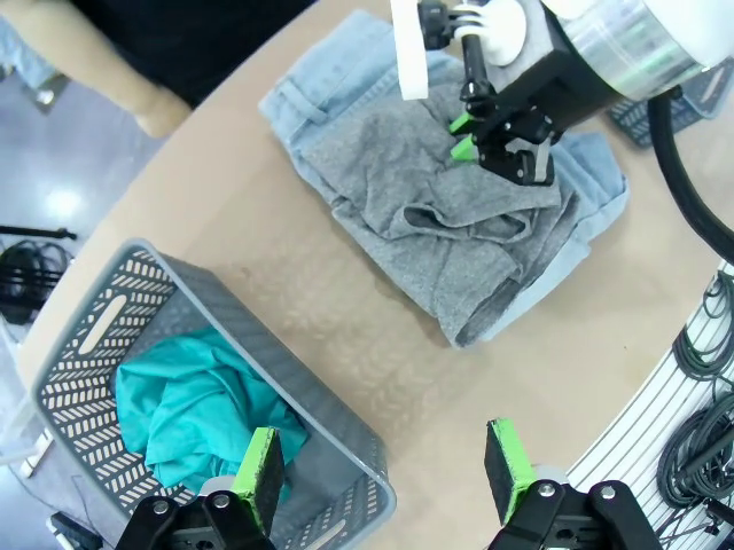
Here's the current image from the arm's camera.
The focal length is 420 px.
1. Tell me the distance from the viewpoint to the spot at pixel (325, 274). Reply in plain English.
Depth: 41.5 centimetres.
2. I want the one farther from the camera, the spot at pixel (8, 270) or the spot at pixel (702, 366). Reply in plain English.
The spot at pixel (8, 270), I'd say.
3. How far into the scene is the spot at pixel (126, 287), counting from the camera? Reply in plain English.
Its depth is about 32.8 centimetres.
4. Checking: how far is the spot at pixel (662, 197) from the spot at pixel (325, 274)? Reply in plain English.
About 41.5 centimetres apart.
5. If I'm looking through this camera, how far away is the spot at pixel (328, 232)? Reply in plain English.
That's 41.6 centimetres.
